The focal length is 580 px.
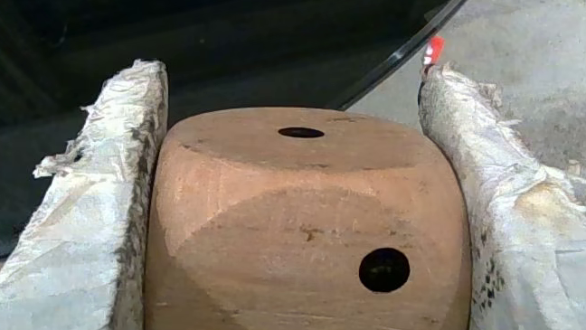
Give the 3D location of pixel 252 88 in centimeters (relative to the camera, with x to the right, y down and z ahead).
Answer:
(-2.2, -4.1, 30.8)

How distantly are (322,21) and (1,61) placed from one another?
0.612 feet

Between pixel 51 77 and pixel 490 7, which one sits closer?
pixel 51 77

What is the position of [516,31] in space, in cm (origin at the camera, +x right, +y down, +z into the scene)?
(30.4, -18.4, 80.8)

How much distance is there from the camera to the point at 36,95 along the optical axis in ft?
1.020

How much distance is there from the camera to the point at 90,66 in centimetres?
31.6

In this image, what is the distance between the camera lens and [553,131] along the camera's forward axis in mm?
758

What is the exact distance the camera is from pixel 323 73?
0.310 metres

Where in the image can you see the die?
(306, 250)

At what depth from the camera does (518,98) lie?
30.56 inches

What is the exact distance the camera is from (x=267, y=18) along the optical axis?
325 mm

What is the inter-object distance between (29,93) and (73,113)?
31 millimetres

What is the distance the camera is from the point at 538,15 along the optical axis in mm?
815

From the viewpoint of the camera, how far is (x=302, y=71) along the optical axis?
12.24 inches

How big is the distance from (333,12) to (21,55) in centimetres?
18.2

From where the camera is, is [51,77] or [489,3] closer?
[51,77]

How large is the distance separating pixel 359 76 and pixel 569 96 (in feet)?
1.853
